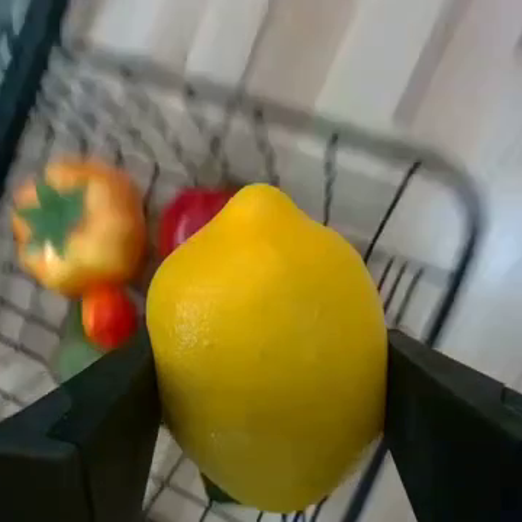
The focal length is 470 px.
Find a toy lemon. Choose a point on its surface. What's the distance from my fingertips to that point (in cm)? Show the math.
Where the fingertips would meet: pixel (269, 347), depth ~ 11.0 cm
Toy lemon: pixel (267, 344), depth ~ 8.4 cm
Forward = object depth - fingertip depth = 8.4 - 11.0 = -2.6 cm
Right of the fingertips ~ -0.3 cm
Down from the fingertips ~ -0.5 cm
Total distance = sqrt(forward**2 + right**2 + down**2) = sqrt((-2.6)**2 + (-0.3)**2 + (-0.5)**2) = 2.7 cm
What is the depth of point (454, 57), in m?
0.259
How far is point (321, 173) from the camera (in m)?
0.280
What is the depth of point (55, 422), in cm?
6.4
